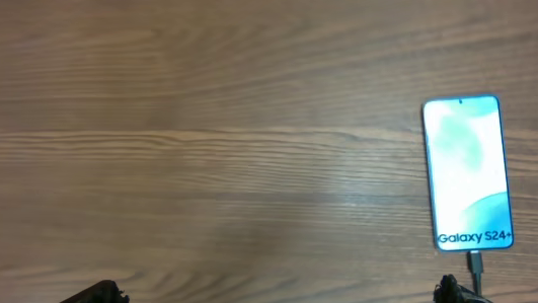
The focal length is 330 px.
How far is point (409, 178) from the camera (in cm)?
35.0
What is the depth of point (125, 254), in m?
0.38
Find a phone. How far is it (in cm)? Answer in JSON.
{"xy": [461, 120], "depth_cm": 33.9}
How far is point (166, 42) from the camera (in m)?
0.39
